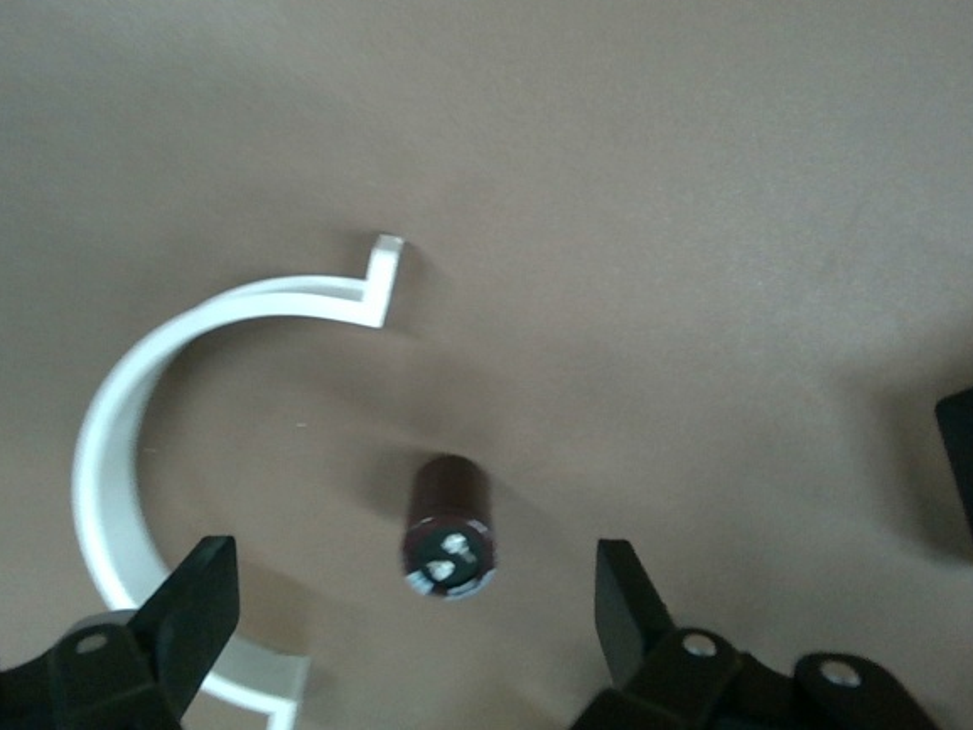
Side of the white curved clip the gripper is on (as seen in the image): right
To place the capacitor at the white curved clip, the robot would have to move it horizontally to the left in the image.
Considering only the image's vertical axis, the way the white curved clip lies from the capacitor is down.
